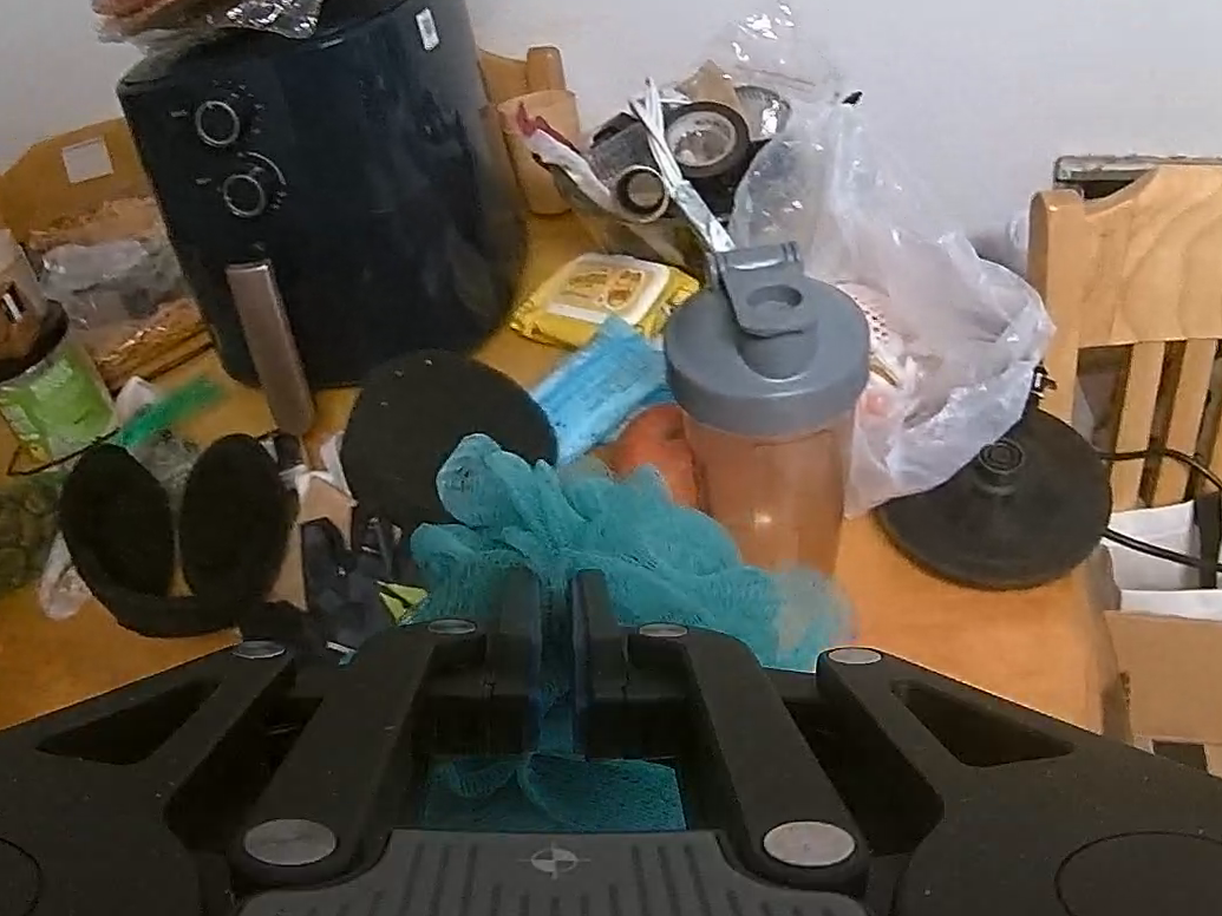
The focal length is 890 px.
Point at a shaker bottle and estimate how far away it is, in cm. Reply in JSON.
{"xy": [764, 353], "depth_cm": 33.2}
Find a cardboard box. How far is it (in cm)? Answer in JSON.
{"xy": [1190, 684], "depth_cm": 41.2}
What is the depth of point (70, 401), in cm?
63.8
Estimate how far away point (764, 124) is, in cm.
63.6
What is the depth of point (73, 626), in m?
0.520
